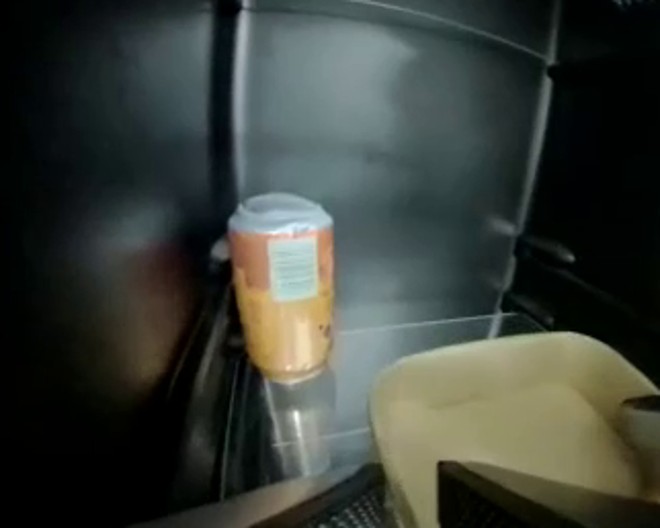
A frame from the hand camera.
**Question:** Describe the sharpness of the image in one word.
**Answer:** Blurry

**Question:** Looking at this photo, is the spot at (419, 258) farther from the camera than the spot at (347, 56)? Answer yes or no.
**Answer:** Yes

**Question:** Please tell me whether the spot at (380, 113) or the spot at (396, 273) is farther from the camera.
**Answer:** The spot at (396, 273)

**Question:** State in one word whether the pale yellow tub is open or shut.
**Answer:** Open

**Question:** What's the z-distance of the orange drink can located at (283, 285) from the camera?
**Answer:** 7.3 inches

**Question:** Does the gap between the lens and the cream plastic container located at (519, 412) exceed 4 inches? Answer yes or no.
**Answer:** Yes

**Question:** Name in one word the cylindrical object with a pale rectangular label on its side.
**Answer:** Can

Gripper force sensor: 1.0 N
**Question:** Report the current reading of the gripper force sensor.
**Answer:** The gripper force sensor reads 1.0 N.

